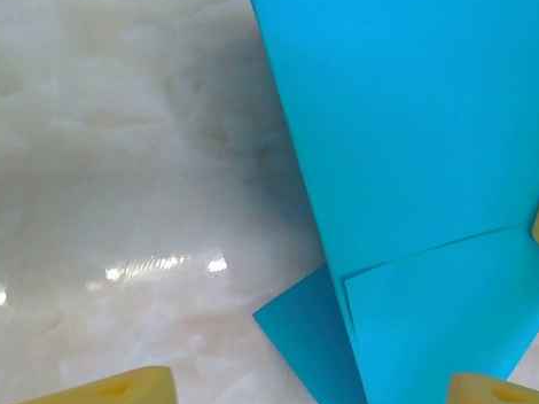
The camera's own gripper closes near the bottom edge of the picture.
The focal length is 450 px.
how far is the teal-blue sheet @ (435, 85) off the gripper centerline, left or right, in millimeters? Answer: Right by 34 mm.
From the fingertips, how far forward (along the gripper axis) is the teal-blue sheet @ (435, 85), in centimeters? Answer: About 6.2 cm.
